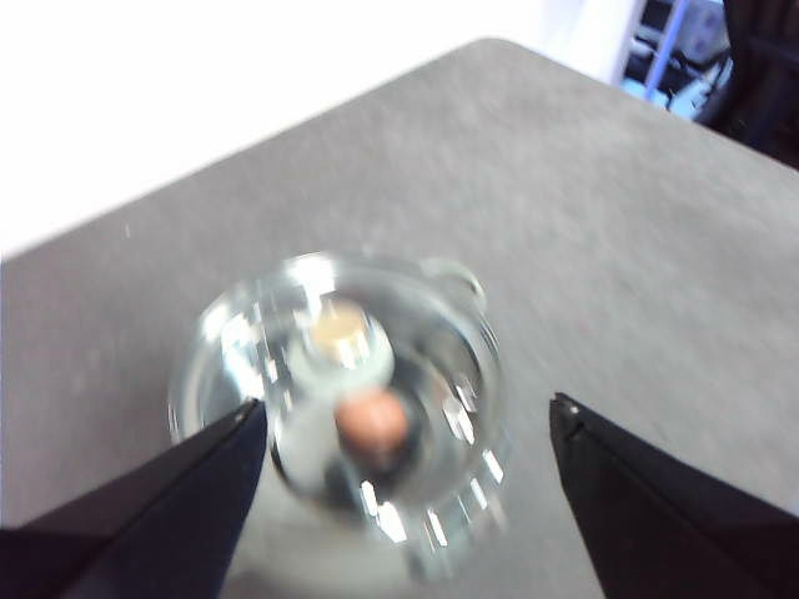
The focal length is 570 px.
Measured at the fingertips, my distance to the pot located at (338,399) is 24.4 cm.
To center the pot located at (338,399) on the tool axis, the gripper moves 4.5 cm left and 11.8 cm down.
